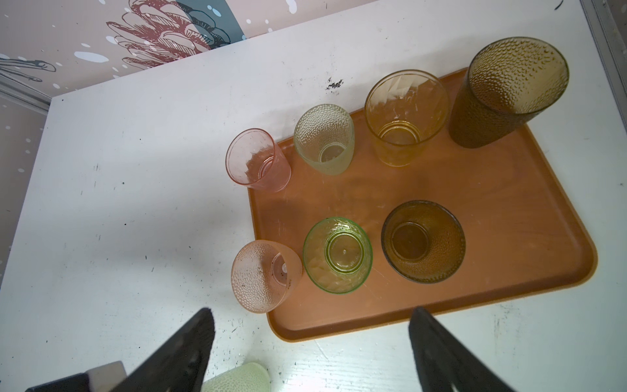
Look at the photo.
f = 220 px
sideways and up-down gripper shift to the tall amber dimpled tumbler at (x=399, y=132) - right by 128 millimeters and up by 18 millimeters
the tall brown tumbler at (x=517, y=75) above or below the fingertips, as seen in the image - above
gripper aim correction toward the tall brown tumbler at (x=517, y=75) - right by 218 millimeters and up by 87 millimeters
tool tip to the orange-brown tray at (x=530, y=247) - 293 millimeters
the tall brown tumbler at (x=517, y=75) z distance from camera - 231 millimeters
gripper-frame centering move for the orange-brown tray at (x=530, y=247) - right by 250 millimeters and down by 77 millimeters
